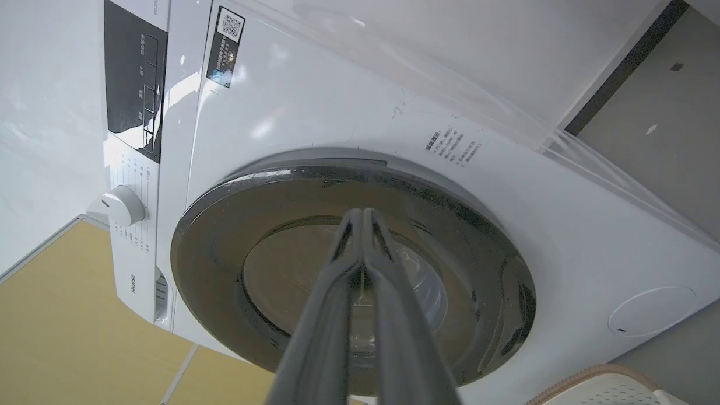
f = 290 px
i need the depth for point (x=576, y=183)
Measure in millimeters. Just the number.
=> 291
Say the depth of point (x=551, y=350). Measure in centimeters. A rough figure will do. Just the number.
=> 45
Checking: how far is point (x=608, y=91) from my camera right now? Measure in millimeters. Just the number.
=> 687
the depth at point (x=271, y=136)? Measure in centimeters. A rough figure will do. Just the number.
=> 30
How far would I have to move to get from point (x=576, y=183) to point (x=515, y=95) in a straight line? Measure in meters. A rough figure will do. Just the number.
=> 0.53
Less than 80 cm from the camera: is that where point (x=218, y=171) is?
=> yep
